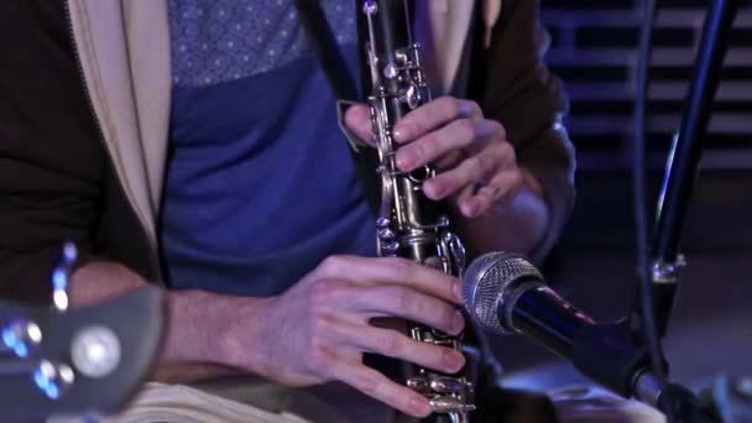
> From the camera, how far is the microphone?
1015 mm
